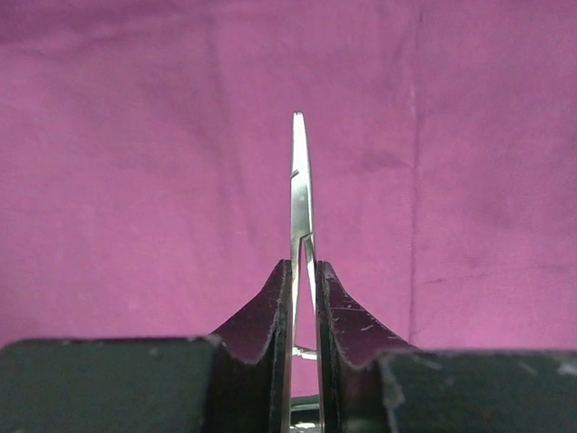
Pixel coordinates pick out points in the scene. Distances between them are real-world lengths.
[request] How far off is point <450, 67> from point <50, 35>? Tell me briefly.
[reply] Point <50, 35> and point <450, 67> sit about 0.202 m from each other.
[request] Which has the larger depth value, point <443, 83> or point <56, 318>? Use a full sentence.
[reply] Seen from the camera, of point <443, 83> and point <56, 318> the further one is point <56, 318>.
[request] Depth to point <450, 67>, please. Tell me briefly.
[reply] The scene depth at point <450, 67> is 0.202 m.
[request] When you look at this picture and think about how far things are from the camera, which would you say is nearer, point <476, 312> or point <50, 35>? Use a full sentence.
[reply] Between point <476, 312> and point <50, 35>, the one that comes first in depth is point <50, 35>.
[request] Can you see whether point <186, 40> or point <380, 218> is farther from the camera? Use a full sentence.
[reply] Measured from the camera, the farther of point <186, 40> and point <380, 218> is point <380, 218>.
[request] How far is point <56, 318> from point <380, 218>? Tell me briefly.
[reply] The straight-line distance between point <56, 318> and point <380, 218> is 0.236 m.
[request] What's the distance between point <186, 40> and point <443, 83>? Tell me briefly.
[reply] The estimated distance from point <443, 83> to point <186, 40> is 0.136 m.
